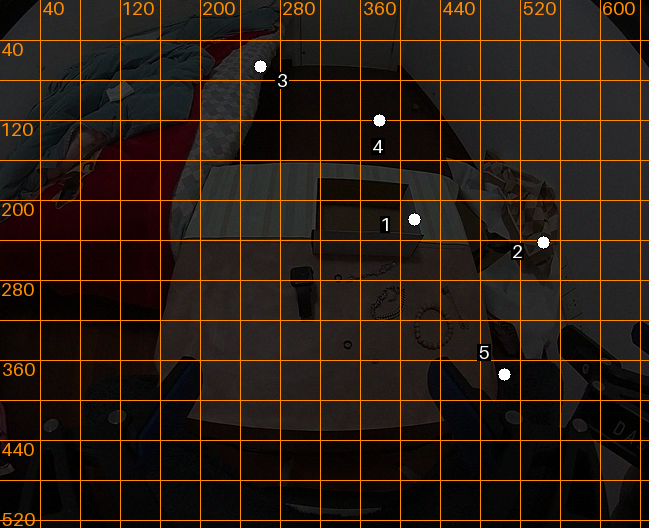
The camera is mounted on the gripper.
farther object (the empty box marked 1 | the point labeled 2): the point labeled 2
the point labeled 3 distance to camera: 1.004 m
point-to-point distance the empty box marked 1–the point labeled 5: 0.327 m
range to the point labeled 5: 0.385 m
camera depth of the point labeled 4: 1.518 m
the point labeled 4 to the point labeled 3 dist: 0.812 m
